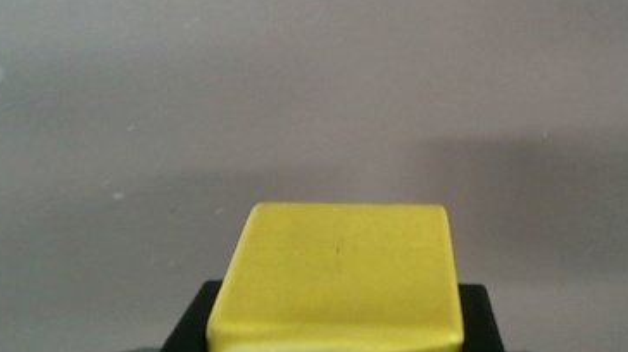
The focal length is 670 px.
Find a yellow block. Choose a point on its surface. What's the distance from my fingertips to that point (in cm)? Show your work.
Where the fingertips would meet: at (348, 321), depth ≈ 16.4 cm
Yellow block: at (337, 333), depth ≈ 12.7 cm
Forward = object depth - fingertip depth = 12.7 - 16.4 = -3.7 cm
Right of the fingertips ≈ 0.0 cm
Down from the fingertips ≈ -1.1 cm
Distance = sqrt(forward^2 + right^2 + down^2) = sqrt((-3.7)^2 + 0.0^2 + (-1.1)^2) = 3.9 cm
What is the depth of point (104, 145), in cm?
27.3
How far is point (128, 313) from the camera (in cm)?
29.2
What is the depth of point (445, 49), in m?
0.253
